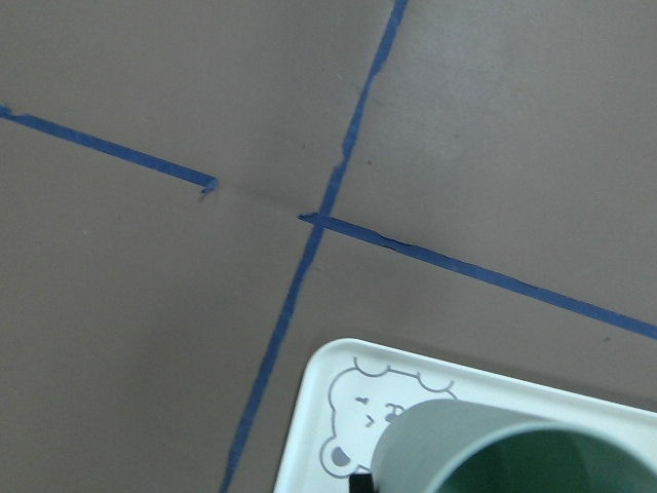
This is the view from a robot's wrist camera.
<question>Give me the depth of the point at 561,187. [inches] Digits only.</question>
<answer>15.0</answer>
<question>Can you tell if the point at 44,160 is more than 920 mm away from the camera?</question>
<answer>No</answer>
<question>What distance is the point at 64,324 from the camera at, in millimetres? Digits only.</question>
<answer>365</answer>
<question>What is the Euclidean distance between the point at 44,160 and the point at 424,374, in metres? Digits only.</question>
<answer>0.343</answer>
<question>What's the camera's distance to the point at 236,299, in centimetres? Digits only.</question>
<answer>36.9</answer>
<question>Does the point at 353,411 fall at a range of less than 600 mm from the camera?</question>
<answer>Yes</answer>
